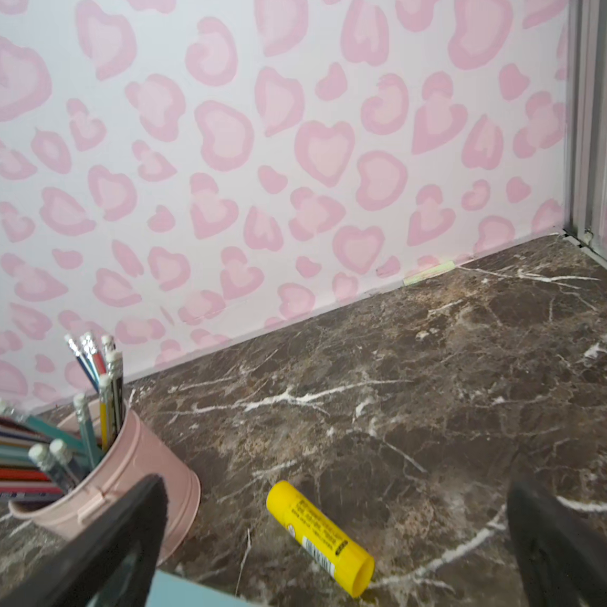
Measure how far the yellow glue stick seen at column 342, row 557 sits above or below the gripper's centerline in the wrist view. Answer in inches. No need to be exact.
Down by 7 inches.
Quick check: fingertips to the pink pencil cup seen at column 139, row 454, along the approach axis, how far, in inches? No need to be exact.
About 6 inches.
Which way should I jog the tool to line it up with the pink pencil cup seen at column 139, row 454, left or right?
Left.
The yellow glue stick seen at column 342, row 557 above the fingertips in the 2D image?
No.
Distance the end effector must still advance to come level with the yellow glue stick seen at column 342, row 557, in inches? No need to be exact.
About 3 inches.
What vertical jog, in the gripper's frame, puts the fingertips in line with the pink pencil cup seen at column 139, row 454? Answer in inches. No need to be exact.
Down by 6 inches.
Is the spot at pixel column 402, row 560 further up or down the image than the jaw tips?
Down.
